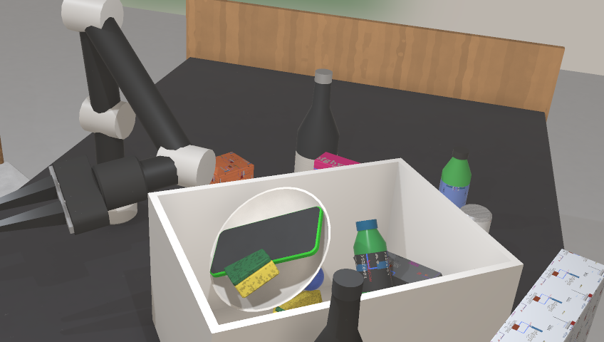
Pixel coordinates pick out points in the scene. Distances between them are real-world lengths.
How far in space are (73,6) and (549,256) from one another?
3.055 feet

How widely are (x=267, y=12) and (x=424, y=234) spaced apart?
3.699ft

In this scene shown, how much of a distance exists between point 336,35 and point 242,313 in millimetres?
1095

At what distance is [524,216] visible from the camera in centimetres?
141.5

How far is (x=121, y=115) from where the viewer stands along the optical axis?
119.7 centimetres

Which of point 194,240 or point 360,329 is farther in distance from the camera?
point 194,240

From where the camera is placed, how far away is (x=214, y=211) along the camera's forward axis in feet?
3.286

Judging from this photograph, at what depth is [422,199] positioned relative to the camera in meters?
1.045

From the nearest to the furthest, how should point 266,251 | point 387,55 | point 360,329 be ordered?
1. point 360,329
2. point 266,251
3. point 387,55

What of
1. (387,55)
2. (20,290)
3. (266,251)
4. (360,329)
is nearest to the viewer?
(360,329)

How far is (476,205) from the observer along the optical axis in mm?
1167

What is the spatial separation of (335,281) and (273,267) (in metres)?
0.211

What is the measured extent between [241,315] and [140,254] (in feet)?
0.789

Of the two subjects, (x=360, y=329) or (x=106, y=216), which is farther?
(x=106, y=216)

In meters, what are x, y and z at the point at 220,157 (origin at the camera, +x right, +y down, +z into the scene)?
(-0.150, -0.026, 1.291)

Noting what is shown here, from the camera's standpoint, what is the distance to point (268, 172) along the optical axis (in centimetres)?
150.2

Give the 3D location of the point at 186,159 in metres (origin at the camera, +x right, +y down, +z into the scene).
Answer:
(-0.172, -0.018, 1.048)

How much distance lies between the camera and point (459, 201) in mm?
1322

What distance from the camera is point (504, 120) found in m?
1.852

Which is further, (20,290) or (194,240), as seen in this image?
(20,290)

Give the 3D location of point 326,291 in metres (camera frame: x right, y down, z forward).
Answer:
(0.040, 0.196, 1.146)

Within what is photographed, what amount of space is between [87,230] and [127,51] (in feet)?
0.943

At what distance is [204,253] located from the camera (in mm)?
1028
